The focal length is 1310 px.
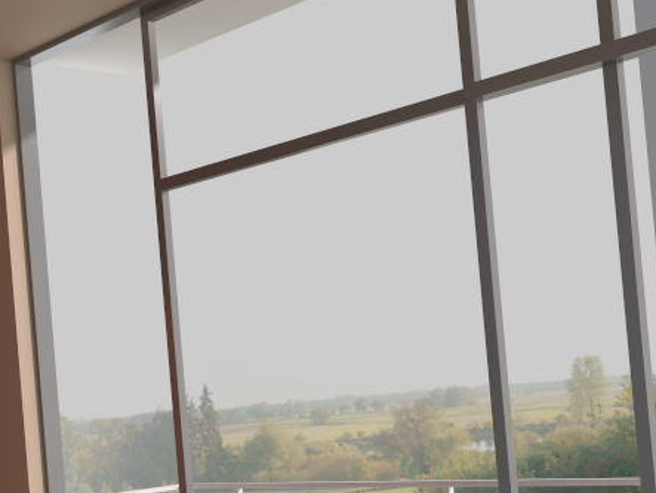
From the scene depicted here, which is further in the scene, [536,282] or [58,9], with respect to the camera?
[536,282]

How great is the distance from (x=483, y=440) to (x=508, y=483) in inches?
760

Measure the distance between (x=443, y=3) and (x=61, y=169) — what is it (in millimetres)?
7393

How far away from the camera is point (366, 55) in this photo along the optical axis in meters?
23.7

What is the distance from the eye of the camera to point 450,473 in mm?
22976

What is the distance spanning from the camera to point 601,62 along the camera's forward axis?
12.8ft

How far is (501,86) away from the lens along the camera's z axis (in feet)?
13.6

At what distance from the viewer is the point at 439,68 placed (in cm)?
2379

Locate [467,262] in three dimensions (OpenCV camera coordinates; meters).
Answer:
(2.47, 0.30, 23.43)

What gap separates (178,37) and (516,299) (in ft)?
58.6

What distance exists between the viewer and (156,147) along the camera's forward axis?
5.49 meters

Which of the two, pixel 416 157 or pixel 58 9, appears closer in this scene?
pixel 58 9

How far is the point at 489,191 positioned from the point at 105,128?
19618 mm

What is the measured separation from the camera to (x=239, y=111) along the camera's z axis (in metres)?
23.4

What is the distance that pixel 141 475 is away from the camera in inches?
888

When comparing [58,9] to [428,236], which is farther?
[428,236]

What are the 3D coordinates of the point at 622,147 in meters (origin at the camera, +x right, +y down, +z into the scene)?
(0.86, -0.28, 3.87)

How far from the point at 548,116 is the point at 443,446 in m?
6.19

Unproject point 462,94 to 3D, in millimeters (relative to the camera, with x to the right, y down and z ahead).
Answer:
(434, -489, 4306)

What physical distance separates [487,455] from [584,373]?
7.41ft

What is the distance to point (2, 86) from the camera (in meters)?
6.16
